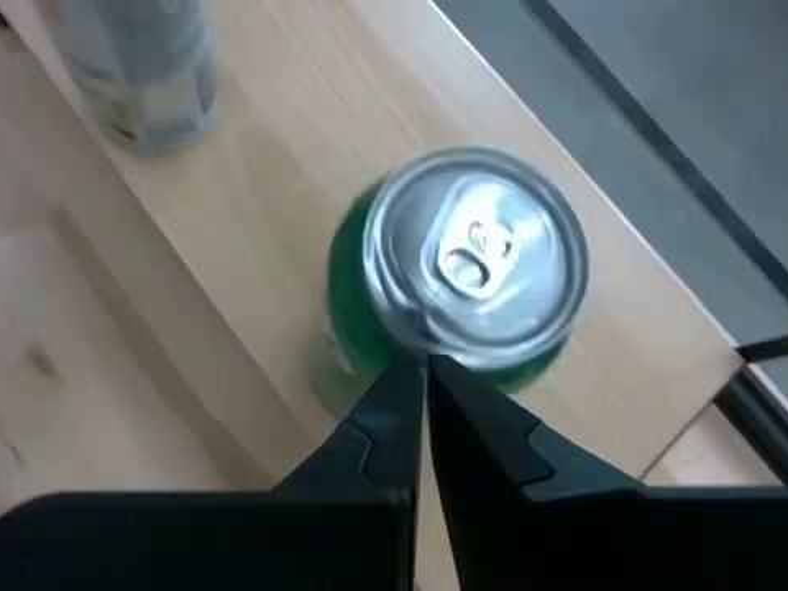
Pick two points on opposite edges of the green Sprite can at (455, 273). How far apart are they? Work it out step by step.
Actual size ≈ 6.2 cm
Edge pixels: (329, 290), (588, 256)
Size in the image = √((588 - 329)² + (290 - 256)²) = 261 px
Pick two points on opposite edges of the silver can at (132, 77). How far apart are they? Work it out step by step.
Actual size ≈ 5.2 cm
Edge pixels: (73, 77), (214, 77)
Size in the image = 214 - 73 = 141 px
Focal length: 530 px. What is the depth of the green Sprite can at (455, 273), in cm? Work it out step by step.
Distance from the camera = focal length · actual size / size in the image = 530 · 6.2 / 261 = 12.6 cm
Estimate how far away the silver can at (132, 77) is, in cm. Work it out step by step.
Distance from the camera = focal length · actual size / size in the image = 530 · 5.2 / 141 = 19.5 cm
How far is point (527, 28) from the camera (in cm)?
148.7
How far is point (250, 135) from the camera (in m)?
0.255
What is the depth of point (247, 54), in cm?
26.9
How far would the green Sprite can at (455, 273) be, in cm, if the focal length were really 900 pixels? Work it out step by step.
Distance from the camera = focal length · actual size / size in the image = 900 · 6.2 / 261 = 21.4 cm
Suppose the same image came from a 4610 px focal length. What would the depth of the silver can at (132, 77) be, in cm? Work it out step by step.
Distance from the camera = focal length · actual size / size in the image = 4610 · 5.2 / 141 = 170.0 cm
